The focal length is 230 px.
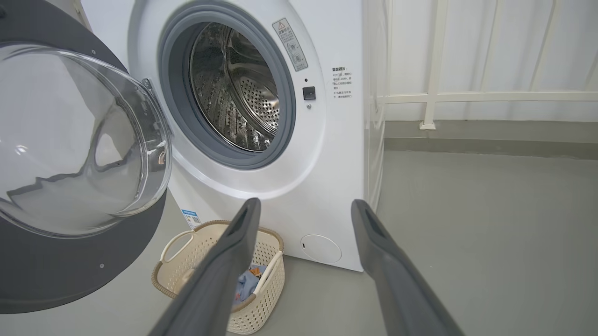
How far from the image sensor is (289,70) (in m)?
0.386

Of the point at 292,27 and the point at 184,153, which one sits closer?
the point at 292,27

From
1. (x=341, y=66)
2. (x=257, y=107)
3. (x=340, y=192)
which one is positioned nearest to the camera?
(x=341, y=66)

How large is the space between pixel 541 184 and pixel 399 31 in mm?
795

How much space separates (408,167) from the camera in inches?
37.71

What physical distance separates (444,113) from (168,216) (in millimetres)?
1324

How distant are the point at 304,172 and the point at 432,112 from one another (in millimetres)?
851

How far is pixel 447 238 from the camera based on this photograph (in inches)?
24.31

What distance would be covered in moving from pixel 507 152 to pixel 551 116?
0.288 m

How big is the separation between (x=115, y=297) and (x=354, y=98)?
31.81 inches

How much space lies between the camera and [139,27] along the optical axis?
0.444 m

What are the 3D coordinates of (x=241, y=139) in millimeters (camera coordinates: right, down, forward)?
(-147, -73, 604)

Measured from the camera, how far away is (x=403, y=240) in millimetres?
637

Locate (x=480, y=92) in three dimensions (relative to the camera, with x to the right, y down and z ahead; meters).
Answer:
(0.775, -0.315, 0.940)

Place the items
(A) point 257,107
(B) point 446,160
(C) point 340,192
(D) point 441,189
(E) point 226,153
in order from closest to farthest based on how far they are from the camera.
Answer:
1. (C) point 340,192
2. (E) point 226,153
3. (A) point 257,107
4. (D) point 441,189
5. (B) point 446,160

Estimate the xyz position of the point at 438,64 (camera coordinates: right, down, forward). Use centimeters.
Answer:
(58.9, -42.7, 93.3)

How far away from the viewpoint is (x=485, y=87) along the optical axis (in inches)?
37.04

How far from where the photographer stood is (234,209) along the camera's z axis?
0.599 m

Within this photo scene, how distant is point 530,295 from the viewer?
44.9 cm

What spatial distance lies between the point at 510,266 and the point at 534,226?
190mm

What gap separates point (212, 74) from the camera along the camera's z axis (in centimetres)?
60.9

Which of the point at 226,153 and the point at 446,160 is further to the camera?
the point at 446,160

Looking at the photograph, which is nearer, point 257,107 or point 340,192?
point 340,192
